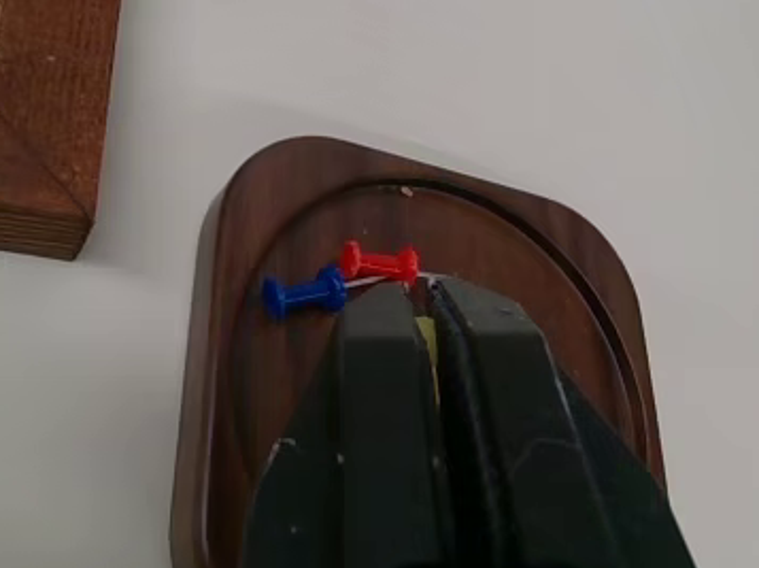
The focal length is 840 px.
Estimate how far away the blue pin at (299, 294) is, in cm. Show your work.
Physical span: about 1.4 cm
Edge pixels: (263, 302), (345, 286)
Span in the image = sqrt((345 - 263)^2 + (302 - 286)^2) = 84 px
Depth = focal length * physical span / span in the image = 840 * 1.4 / 84 = 14.0 cm
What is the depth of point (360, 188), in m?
0.16
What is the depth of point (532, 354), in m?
0.07
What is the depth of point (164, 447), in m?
0.13
